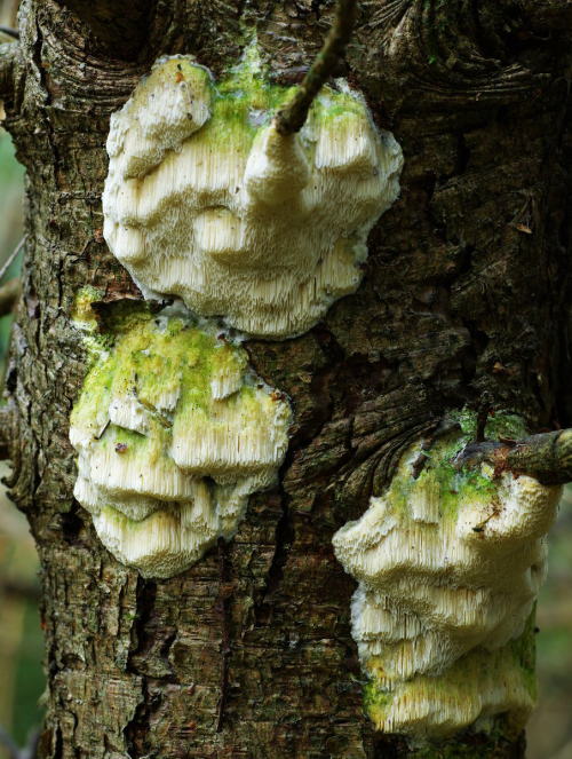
distance from camera to the fungus cap @ (x=245, y=196)? A rough figure will do. Answer in a sentence.
The estimated depth of the fungus cap @ (x=245, y=196) from the camera is 406 mm.

What is the direct line distance between the fungus cap @ (x=245, y=196) and the spot at (x=364, y=426)? A rough figure will do. Answer in a sentence.
The fungus cap @ (x=245, y=196) and the spot at (x=364, y=426) sit about 92 mm from each other.

Estimate depth: the spot at (x=364, y=426). A rough figure will do. Answer in a sentence.
The depth of the spot at (x=364, y=426) is 440 mm.

Looking at this photo, what's the depth of the spot at (x=169, y=378)? A rough figure will do. Answer in a sentence.
The spot at (x=169, y=378) lies at roughly 437 mm from the camera.

